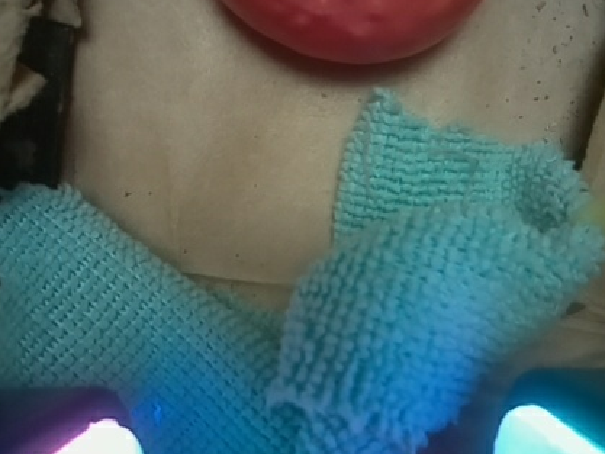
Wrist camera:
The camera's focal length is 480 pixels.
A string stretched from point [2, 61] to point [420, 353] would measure 0.08 meters.
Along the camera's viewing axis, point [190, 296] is 0.09 meters out.
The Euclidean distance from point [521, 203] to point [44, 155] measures 0.09 meters.
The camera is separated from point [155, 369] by 0.08 meters.
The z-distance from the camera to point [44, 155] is 0.09 meters.
